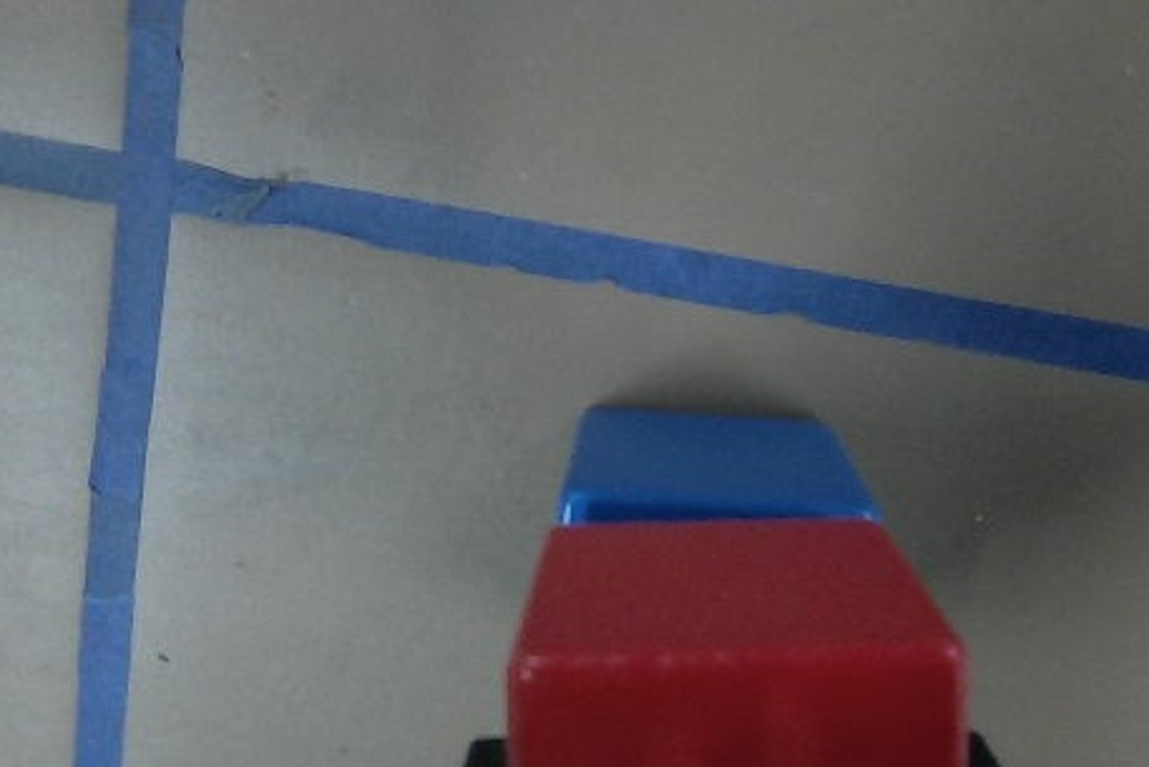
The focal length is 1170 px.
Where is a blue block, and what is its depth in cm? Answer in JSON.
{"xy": [710, 471], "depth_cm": 18.9}
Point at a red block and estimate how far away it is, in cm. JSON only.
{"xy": [737, 753], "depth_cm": 12.8}
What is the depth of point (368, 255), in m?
0.217
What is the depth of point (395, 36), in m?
0.208
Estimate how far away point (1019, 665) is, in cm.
23.6
